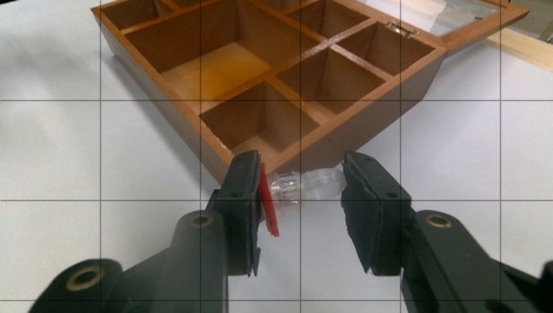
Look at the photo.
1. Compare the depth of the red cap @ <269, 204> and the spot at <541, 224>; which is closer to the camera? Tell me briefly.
The red cap @ <269, 204> is closest.
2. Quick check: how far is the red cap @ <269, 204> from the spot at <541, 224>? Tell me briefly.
roughly 7.9 inches
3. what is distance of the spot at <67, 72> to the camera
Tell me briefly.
It's 11.5 inches away.
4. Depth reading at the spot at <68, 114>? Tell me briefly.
About 10.0 inches.
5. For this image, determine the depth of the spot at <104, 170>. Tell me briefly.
8.4 inches.
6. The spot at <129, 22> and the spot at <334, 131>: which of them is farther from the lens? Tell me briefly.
Looks like the spot at <129, 22>.
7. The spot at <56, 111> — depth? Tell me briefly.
Maybe 10.1 inches.
